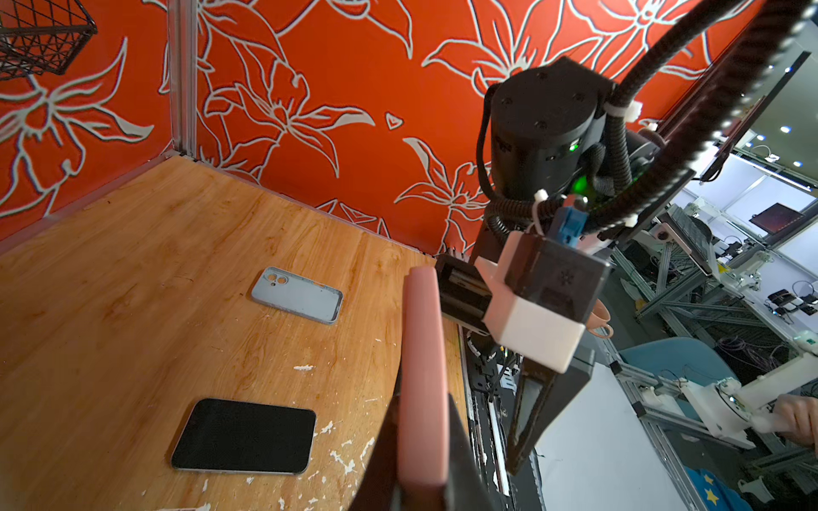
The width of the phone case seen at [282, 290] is 71 millimeters.
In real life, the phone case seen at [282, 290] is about 153 millimeters long.
